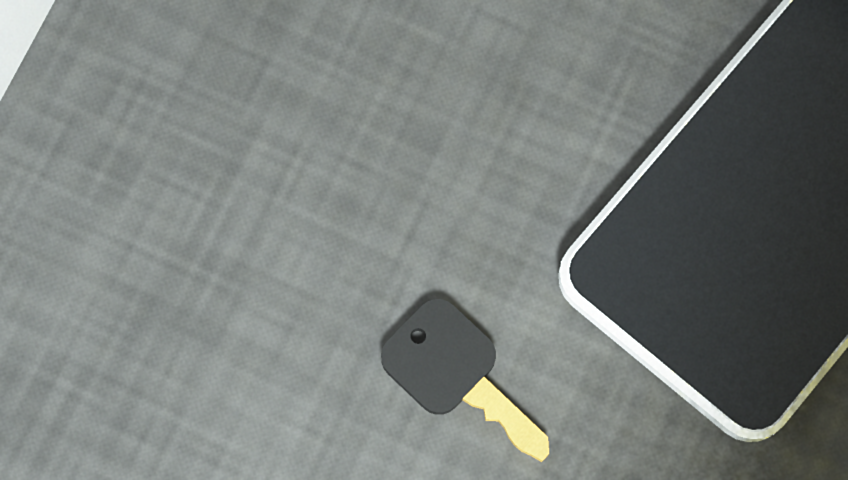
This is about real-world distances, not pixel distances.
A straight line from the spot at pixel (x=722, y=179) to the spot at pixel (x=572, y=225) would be 4 cm long.
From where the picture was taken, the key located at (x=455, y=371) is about 49 cm away.
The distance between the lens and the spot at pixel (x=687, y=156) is 50 cm.
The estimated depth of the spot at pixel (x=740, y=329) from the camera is 49 cm.
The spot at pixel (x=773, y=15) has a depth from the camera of 51 cm.
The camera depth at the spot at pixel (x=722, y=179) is 50 cm.
